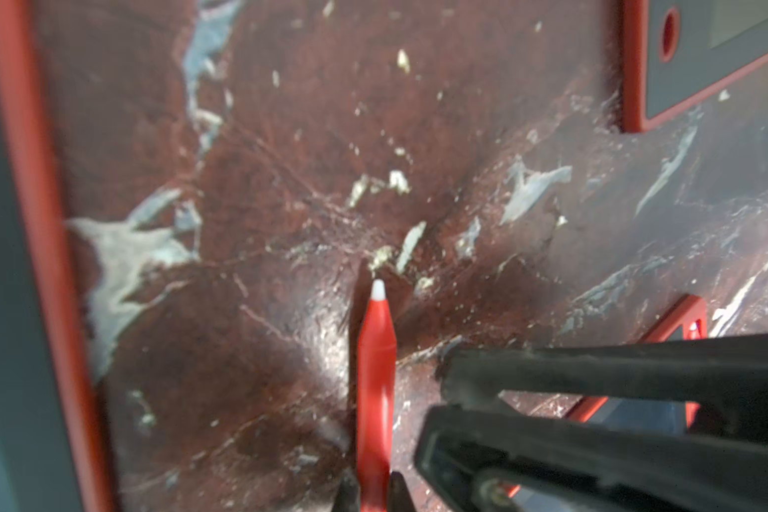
**Move the jaws to point at the red stylus located at x=375, y=380: how far each way?
1: right by 0.1 cm / down by 3.4 cm
2: right by 0.1 cm / up by 3.4 cm**
2

**Find the depth of the red stylus located at x=375, y=380.
1: 8.2 cm
2: 15.8 cm**
1

